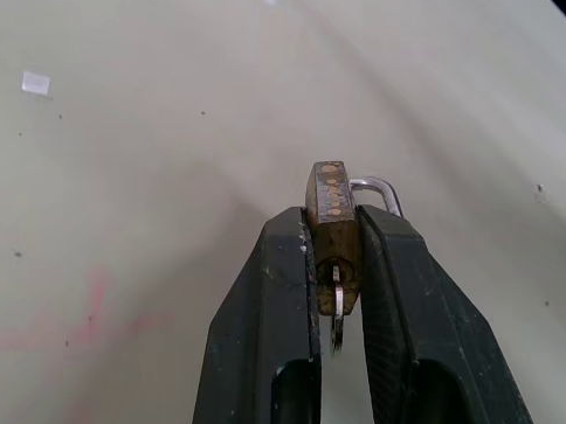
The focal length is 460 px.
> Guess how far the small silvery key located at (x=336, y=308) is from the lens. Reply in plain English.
From the viewpoint of this photo, the small silvery key located at (x=336, y=308) is 3.7 in away.
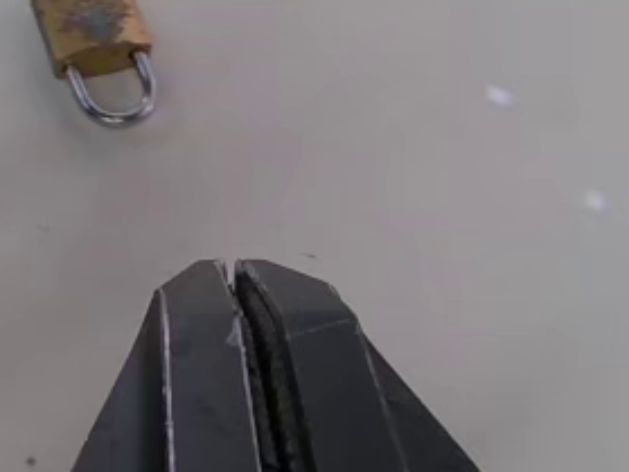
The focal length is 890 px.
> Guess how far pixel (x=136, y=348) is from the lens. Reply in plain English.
From the viewpoint of this photo, pixel (x=136, y=348) is 3.0 in away.
